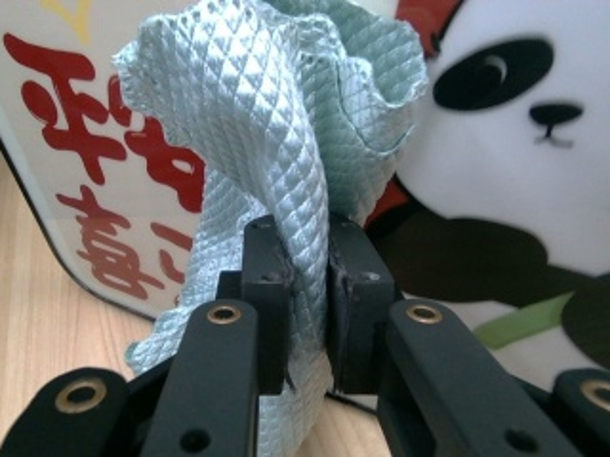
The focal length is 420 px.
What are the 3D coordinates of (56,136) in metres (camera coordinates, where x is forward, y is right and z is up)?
(0.139, -0.089, 0.033)

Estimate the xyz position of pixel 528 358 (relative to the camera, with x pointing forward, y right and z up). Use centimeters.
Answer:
(11.2, 5.7, -3.4)

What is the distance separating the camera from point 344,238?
0.288 feet

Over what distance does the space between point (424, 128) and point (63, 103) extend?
0.371 ft

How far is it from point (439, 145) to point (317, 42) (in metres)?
0.033

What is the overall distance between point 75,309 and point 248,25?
0.628 ft

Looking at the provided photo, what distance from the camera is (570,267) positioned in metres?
0.093

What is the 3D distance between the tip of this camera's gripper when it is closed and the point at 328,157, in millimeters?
35

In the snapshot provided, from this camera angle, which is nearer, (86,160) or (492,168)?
(492,168)

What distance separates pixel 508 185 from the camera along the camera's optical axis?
0.087 metres

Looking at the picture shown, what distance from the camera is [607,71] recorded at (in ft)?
0.231

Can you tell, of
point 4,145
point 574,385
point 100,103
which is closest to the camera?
point 574,385

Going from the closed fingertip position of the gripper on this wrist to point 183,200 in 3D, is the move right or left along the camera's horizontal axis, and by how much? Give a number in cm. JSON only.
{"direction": "left", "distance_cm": 3.7}

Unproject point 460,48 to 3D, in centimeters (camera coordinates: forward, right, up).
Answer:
(7.6, 2.7, 3.2)

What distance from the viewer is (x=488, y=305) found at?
4.22 inches

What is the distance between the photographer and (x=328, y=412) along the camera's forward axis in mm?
162

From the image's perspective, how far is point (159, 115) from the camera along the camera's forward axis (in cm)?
8.8

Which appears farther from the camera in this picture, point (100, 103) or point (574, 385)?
point (100, 103)

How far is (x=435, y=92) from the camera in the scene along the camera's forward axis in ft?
0.262

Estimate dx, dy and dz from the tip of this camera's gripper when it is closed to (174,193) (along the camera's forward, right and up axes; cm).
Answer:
(1.8, -4.0, 1.8)

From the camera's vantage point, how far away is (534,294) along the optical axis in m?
0.100

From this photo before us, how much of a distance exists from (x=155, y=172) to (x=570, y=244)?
4.37 inches

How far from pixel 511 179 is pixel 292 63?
4.9 cm

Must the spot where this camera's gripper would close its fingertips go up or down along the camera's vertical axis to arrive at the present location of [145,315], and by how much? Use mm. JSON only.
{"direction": "down", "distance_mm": 35}

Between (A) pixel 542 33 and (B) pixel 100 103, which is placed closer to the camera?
(A) pixel 542 33

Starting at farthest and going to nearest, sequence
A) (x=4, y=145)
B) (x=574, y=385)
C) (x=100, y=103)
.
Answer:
(x=4, y=145), (x=100, y=103), (x=574, y=385)

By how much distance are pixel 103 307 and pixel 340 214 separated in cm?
16.3
